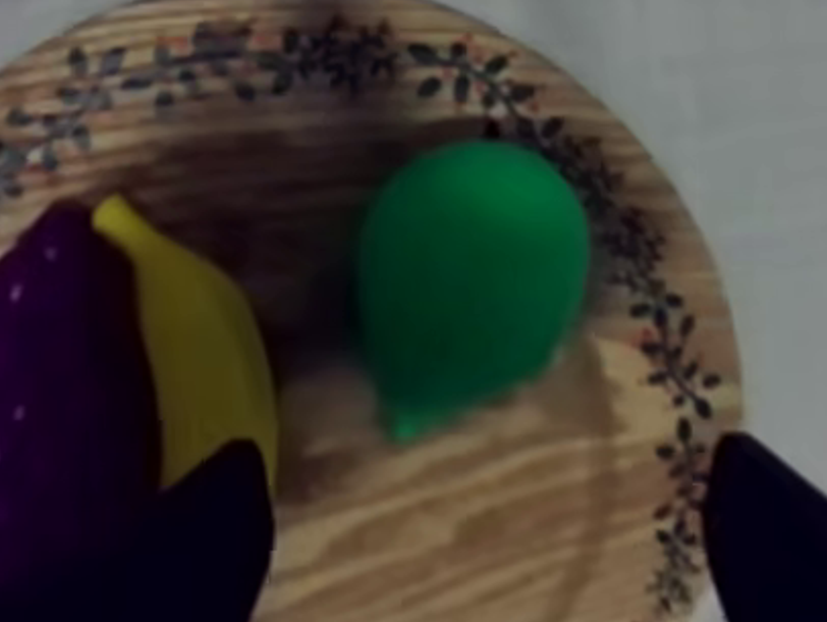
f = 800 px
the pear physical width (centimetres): 5.9
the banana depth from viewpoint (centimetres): 19.0
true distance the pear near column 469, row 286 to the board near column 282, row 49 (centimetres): 8.6
